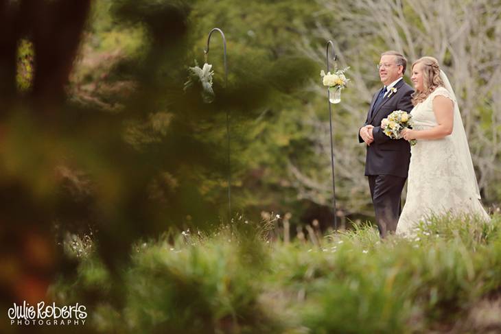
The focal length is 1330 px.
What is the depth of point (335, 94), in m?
14.250
